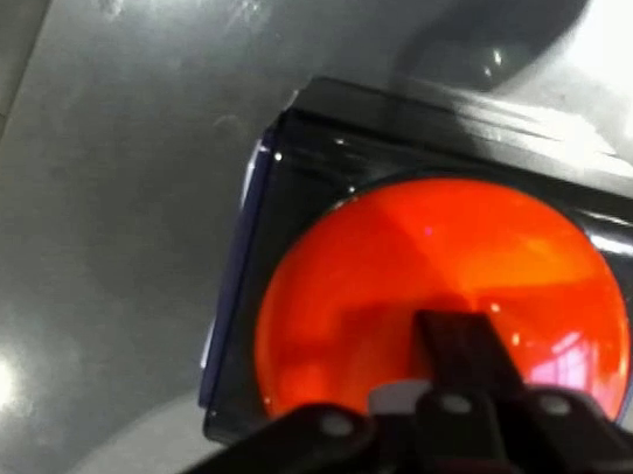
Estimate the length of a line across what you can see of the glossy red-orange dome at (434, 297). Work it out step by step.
True size ~ 7.7 cm
Edges: (262, 299), (622, 295)
Apparent size = sqrt((622 - 262)**2 + (299 - 295)**2) = 360 px
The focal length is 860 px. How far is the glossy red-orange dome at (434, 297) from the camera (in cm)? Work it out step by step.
Depth = focal length * true size / apparent size = 860 * 7.7 / 360 = 18.4 cm
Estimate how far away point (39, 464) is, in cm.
33.3
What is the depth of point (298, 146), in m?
0.198
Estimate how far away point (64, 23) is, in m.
0.276
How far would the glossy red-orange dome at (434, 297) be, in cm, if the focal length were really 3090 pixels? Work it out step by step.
Depth = focal length * true size / apparent size = 3090 * 7.7 / 360 = 66.1 cm
